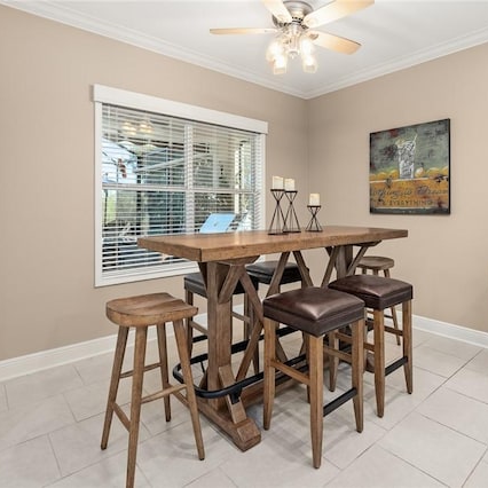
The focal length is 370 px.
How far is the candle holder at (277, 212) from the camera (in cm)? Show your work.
Edge pixels: (278, 188), (276, 235)
True size ≈ 29.8 cm
Size in pixels = √((278 - 276)² + (235 - 188)²) = 47 px
Distance from the camera = focal length × true size / size in pixels = 370 × 29.8 / 47 = 234.6 cm
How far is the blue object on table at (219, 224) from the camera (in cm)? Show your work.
Edge pixels: (199, 231), (235, 215)
True size ≈ 43.4 cm
Size in pixels = √((235 - 199)² + (231 - 215)²) = 39 px
Distance from the camera = focal length × true size / size in pixels = 370 × 43.4 / 39 = 411.7 cm
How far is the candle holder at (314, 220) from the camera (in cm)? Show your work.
Edge pixels: (314, 205), (314, 232)
True size ≈ 19.1 cm
Size in pixels = 232 - 205 = 27 px
Distance from the camera = focal length × true size / size in pixels = 370 × 19.1 / 27 = 261.7 cm
